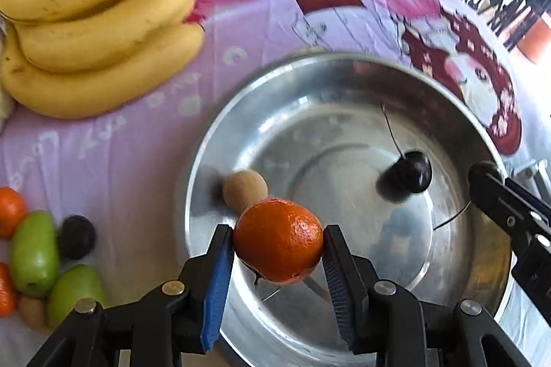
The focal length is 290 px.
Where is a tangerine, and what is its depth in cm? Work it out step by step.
Position in the image: (277, 236)
Edge pixels: (243, 212), (315, 265)
Apparent size = √((315 - 243)² + (265 - 212)²) = 89 px
Real size ≈ 3.5 cm
Distance = focal length · real size / apparent size = 290 · 3.5 / 89 = 11.4 cm
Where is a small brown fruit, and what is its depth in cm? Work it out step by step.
Position in the image: (245, 188)
Edge pixels: (224, 200), (262, 177)
Apparent size = √((262 - 224)² + (200 - 177)²) = 44 px
Real size ≈ 2.5 cm
Distance = focal length · real size / apparent size = 290 · 2.5 / 44 = 16.5 cm
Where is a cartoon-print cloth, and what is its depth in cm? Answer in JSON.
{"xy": [267, 4], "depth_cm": 26.3}
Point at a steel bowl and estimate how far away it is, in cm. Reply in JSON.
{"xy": [306, 124], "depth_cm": 20.9}
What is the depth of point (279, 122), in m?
0.202
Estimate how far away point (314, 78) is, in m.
0.201
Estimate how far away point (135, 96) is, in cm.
20.1
